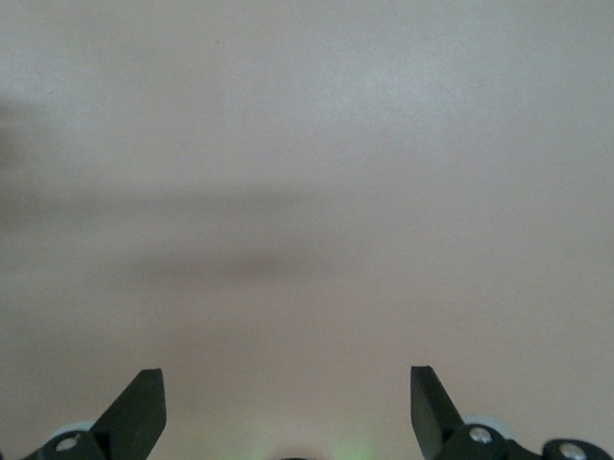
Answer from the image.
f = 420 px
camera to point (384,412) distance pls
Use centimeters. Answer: about 70.3 cm
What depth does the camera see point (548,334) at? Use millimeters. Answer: about 656 mm
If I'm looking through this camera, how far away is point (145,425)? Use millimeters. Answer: about 136 mm
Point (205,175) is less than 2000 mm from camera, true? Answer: yes
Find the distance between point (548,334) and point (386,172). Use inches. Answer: about 14.6 in
